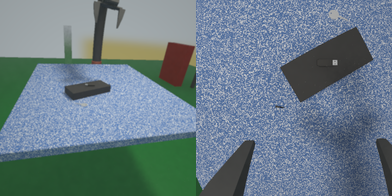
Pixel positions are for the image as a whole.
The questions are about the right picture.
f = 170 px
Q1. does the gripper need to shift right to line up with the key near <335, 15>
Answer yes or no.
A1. Yes

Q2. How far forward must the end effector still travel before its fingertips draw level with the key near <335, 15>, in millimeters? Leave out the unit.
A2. 367

